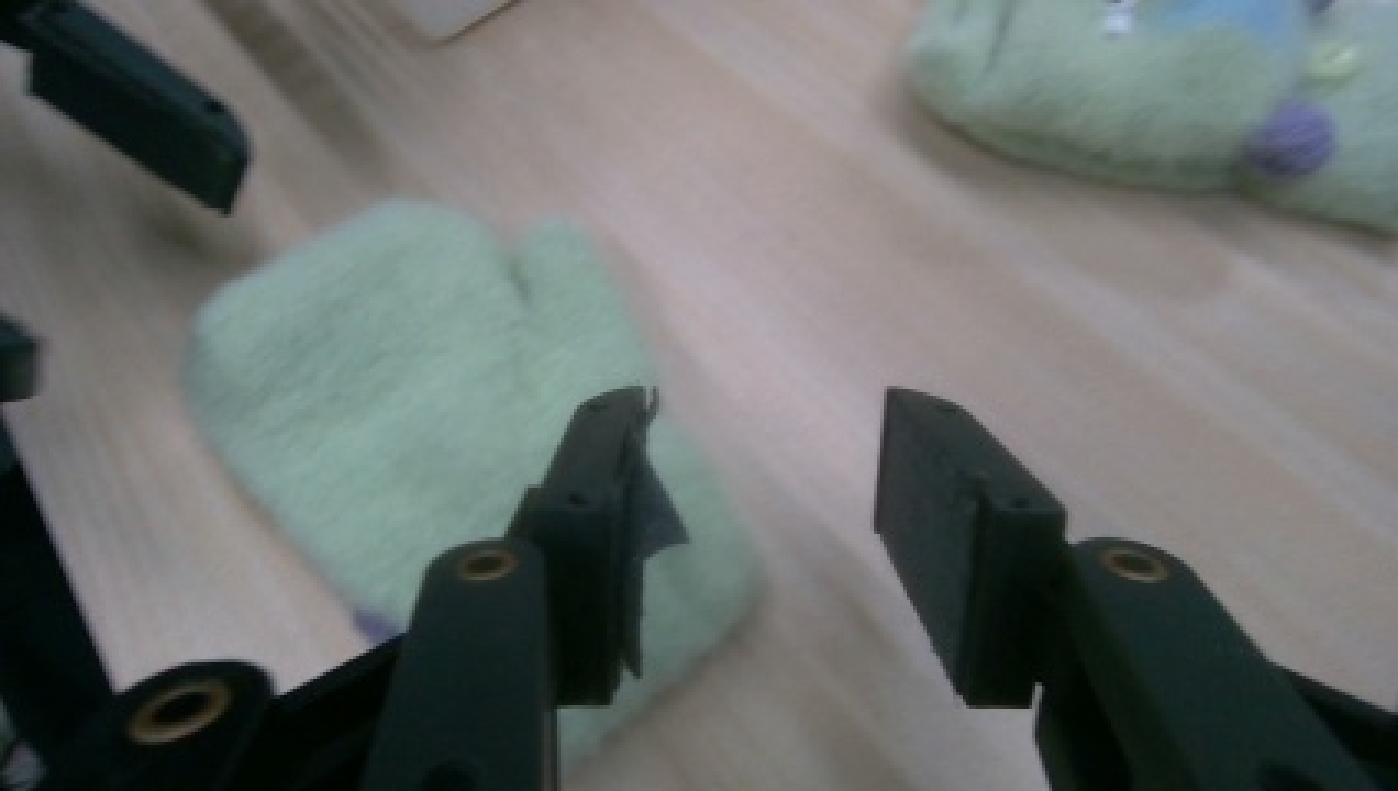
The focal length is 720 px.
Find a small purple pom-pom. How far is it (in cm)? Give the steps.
Position in the image: (1287, 149)
Edge pixels: (1267, 120), (1316, 169)
Apparent span = √((1316 - 1267)² + (169 - 120)²) = 69 px
Actual span ≈ 1.4 cm
Distance = focal length × actual span / apparent span = 720 × 1.4 / 69 = 14.6 cm
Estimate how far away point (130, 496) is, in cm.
15.4
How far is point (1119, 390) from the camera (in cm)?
14.0
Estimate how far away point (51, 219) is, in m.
0.19
